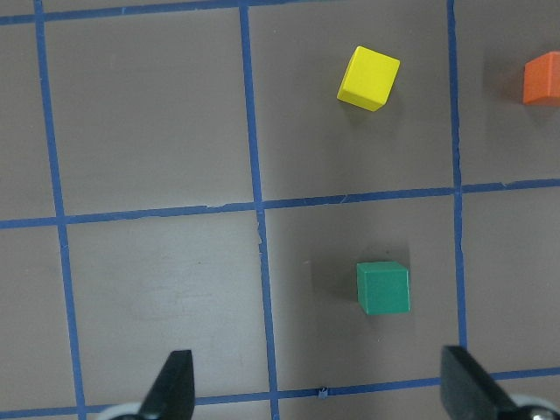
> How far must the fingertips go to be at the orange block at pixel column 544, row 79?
0.445 m
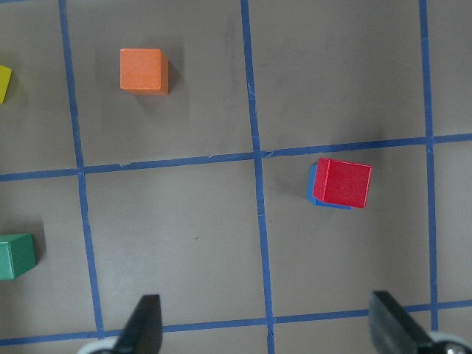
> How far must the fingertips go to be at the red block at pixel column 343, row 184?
0.249 m
